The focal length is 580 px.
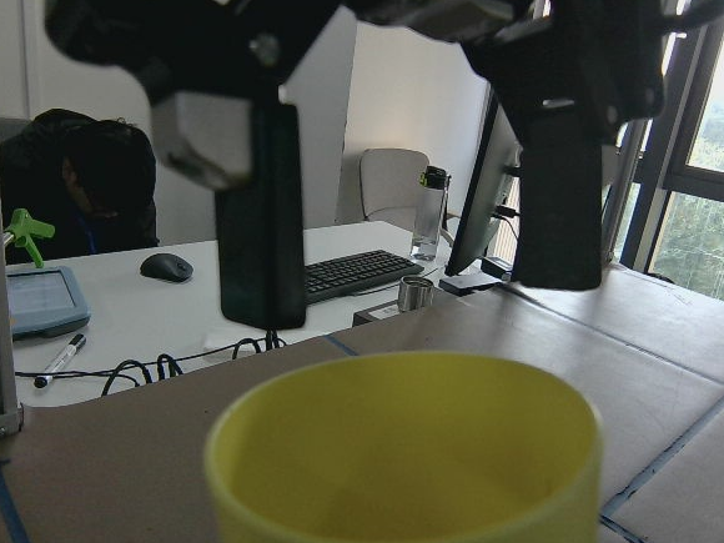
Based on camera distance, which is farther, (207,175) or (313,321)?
(313,321)

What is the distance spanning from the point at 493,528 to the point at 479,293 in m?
0.94

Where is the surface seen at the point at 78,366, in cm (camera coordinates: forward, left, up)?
(81.8, 39.9, -13.3)

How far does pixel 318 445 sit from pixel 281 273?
0.08 metres

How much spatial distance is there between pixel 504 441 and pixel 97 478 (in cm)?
44.9

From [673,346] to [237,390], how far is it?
672mm

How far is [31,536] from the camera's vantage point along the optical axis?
42.3cm

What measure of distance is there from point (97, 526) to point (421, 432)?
15.36 inches

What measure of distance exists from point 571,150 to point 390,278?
1051 mm

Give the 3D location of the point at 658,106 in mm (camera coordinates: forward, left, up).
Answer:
(244, -125, 70)

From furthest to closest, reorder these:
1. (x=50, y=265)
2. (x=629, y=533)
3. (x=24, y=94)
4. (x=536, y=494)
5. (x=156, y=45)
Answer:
(x=24, y=94) > (x=50, y=265) > (x=629, y=533) > (x=156, y=45) > (x=536, y=494)

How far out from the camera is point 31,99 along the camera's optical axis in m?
2.11

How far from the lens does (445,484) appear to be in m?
0.15

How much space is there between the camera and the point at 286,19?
18.4cm

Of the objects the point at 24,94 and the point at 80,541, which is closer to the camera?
the point at 80,541

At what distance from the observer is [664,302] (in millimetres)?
1091

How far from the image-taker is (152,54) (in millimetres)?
173

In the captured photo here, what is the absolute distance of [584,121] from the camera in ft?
0.78

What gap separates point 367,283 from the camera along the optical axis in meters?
1.24

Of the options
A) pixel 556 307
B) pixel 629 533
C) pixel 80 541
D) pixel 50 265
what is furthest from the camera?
pixel 50 265

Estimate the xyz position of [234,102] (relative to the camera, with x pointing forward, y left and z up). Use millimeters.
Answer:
(188, 41, 55)

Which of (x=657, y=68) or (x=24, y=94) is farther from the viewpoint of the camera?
(x=24, y=94)

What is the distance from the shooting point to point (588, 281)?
249 mm
